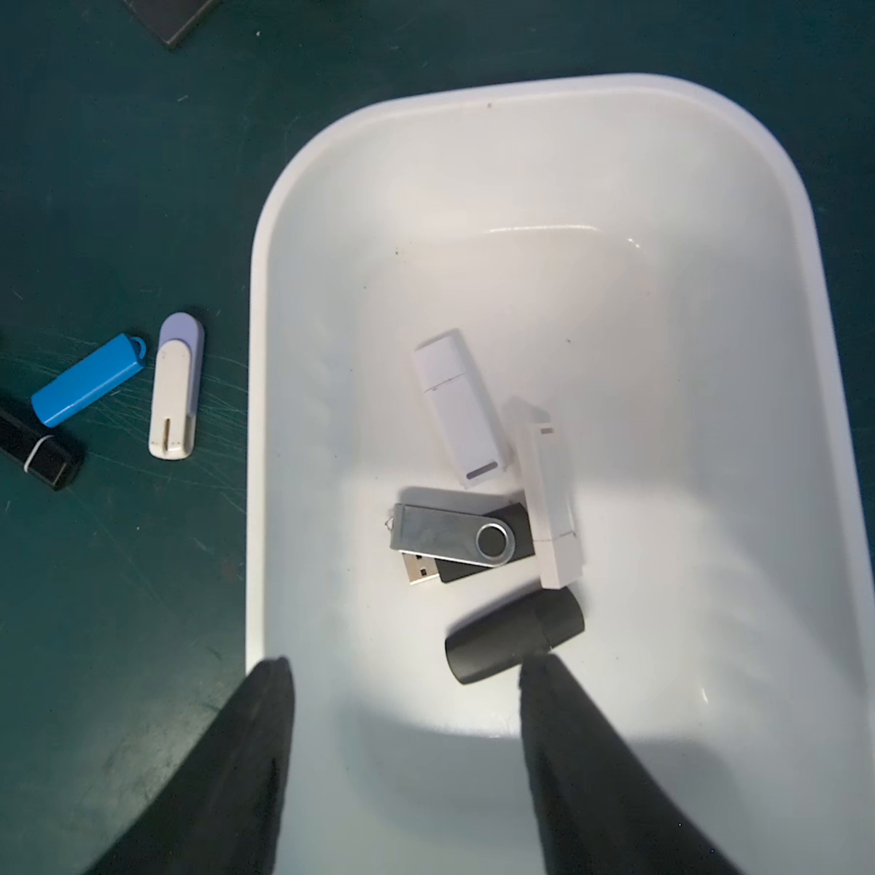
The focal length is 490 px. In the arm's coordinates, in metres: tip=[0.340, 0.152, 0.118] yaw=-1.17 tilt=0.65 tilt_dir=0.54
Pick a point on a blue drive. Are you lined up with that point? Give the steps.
Blue drive: pixel (116, 359)
Where the gripper would land if it went straight down: (422, 605)
Offset right in the image ≈ -0.139 m
Offset up in the image ≈ 0.098 m
Image right, in the arm's axes = (cos(yaw), sin(yaw)) = (cos(-1.17), sin(-1.17)) = (0.390, -0.921)
Image up, in the arm's axes = (-sin(yaw), cos(yaw)) = (0.921, 0.390)
Move = offset right × image right + offset up × image up = -0.139 × (0.390, -0.921) + 0.098 × (0.921, 0.390) = (0.036, 0.166) m
Target = tip + move = (0.340, 0.152) + (0.036, 0.166) = (0.376, 0.318) m
Length of the move = √(0.036² + 0.166²) = 0.170 m
Lined up (within 0.02 m)? 0.170 ≥ 0.02, so no
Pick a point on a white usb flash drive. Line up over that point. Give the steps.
White usb flash drive: pixel (442, 366)
Where the gripper would land if it went straight down: (422, 605)
Offset right in the image ≈ 0.009 m
Offset up in the image ≈ 0.093 m
Image right, in the arm's axes = (cos(yaw), sin(yaw)) = (cos(-1.17), sin(-1.17)) = (0.390, -0.921)
Image up, in the arm's axes = (-sin(yaw), cos(yaw)) = (0.921, 0.390)
Move = offset right × image right + offset up × image up = 0.009 × (0.390, -0.921) + 0.093 × (0.921, 0.390) = (0.089, 0.028) m
Target = tip + move = (0.340, 0.152) + (0.089, 0.028) = (0.429, 0.180) m
Length of the move = √(0.089² + 0.028²) = 0.093 m
Lined up to begin with (within 0.02 m)? 0.093 ≥ 0.02, so no
